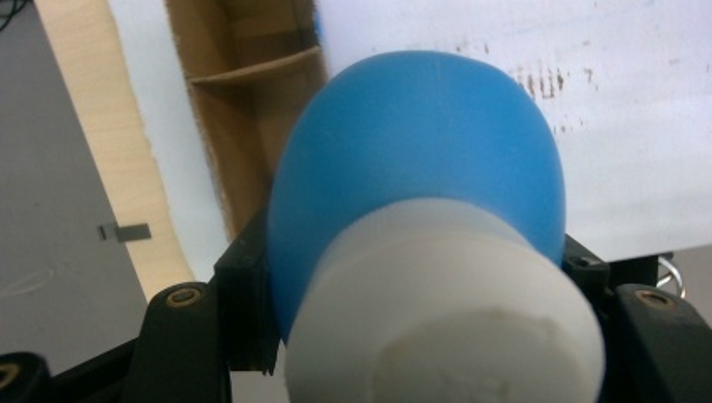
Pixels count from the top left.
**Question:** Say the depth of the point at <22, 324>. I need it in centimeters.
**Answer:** 124.0 cm

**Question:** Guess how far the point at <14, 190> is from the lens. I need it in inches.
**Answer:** 44.3 in

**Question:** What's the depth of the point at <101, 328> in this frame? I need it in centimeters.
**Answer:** 124.4 cm

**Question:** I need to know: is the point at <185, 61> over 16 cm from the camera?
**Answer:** yes

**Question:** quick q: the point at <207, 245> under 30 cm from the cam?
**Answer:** no

